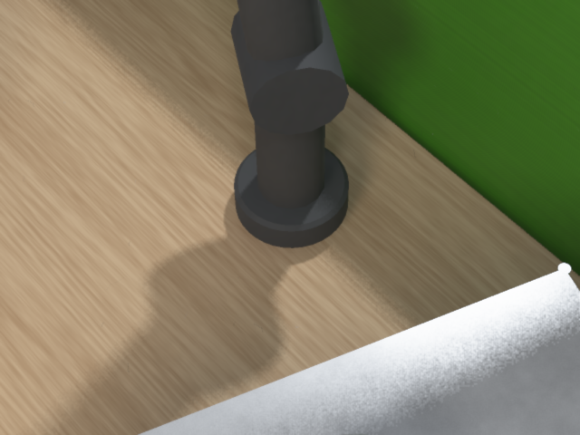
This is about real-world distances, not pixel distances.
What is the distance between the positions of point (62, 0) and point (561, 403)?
74.9 cm

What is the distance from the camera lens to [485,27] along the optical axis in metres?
1.101

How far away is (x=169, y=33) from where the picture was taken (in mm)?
1371

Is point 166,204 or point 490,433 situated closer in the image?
point 490,433

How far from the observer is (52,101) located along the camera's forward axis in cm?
132.0

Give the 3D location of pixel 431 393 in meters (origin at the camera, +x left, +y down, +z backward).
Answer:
(-0.097, 0.120, -0.902)

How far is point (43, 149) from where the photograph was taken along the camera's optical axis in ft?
4.214

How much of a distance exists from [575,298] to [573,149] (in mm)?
199

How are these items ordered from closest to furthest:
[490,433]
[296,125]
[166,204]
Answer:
[490,433]
[296,125]
[166,204]

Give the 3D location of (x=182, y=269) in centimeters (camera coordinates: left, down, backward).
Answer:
(9.8, 4.7, -120.3)

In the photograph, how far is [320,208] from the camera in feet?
3.925

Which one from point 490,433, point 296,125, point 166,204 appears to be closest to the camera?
point 490,433

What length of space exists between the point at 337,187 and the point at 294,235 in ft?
0.203

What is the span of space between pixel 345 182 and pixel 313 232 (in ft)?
0.190

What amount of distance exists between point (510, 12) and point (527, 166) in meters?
0.165

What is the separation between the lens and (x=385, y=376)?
35.83 inches

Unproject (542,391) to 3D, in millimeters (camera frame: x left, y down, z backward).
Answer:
(-172, 119, -901)

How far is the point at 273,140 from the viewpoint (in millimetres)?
1121

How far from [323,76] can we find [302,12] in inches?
2.43

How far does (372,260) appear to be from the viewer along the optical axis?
3.955 ft

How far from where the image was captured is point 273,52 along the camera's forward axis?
1026mm
